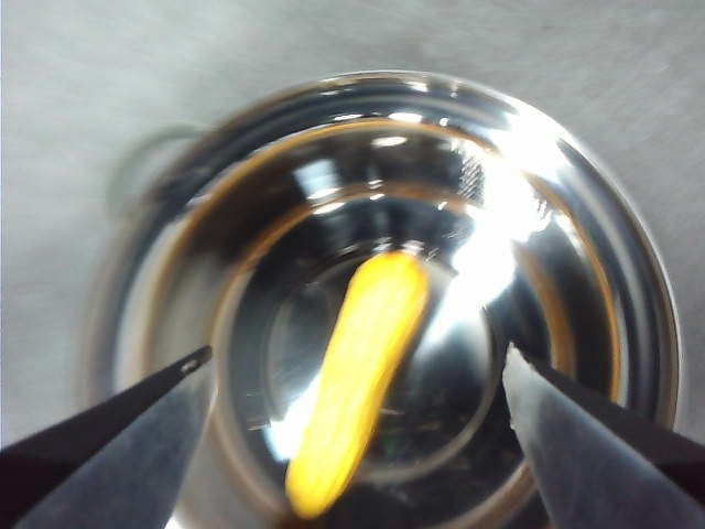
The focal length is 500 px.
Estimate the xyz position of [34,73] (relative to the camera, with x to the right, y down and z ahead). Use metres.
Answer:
(-0.290, -0.169, 0.442)

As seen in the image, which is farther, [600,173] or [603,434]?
[600,173]

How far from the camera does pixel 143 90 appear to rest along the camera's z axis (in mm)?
419

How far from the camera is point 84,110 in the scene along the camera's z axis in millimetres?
421

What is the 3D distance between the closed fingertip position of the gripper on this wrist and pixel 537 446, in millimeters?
48

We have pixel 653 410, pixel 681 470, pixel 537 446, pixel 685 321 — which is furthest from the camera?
pixel 685 321

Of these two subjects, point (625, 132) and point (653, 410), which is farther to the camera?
point (625, 132)

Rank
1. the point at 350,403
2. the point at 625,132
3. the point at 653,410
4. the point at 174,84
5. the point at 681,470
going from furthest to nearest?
1. the point at 174,84
2. the point at 625,132
3. the point at 350,403
4. the point at 653,410
5. the point at 681,470

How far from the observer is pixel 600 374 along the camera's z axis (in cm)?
22.1

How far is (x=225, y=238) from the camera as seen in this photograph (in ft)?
0.865

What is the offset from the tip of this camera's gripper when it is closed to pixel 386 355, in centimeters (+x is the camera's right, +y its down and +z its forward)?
(1.2, 1.9, 10.8)

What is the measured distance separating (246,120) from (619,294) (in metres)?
0.185

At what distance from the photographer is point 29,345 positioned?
1.210 feet

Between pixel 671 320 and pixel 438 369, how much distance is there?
127 mm

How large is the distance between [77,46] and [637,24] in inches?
18.43

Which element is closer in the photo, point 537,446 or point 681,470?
point 681,470

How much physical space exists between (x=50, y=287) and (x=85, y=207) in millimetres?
66

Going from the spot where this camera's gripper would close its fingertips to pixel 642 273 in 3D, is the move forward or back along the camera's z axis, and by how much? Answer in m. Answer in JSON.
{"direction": "forward", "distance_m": 0.065}

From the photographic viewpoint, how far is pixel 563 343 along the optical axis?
0.248 metres

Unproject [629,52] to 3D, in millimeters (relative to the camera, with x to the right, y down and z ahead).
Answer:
(201, -158, 375)

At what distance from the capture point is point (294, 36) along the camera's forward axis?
417mm

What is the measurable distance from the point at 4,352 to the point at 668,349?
1.382ft

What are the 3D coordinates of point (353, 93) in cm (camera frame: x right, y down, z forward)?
(-0.4, -8.0, 23.3)

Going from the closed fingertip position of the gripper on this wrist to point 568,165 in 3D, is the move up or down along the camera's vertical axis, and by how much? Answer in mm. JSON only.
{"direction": "up", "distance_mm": 69}

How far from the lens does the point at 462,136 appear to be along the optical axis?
0.793 feet

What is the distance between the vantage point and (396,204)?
0.289 m

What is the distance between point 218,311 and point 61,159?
241 mm
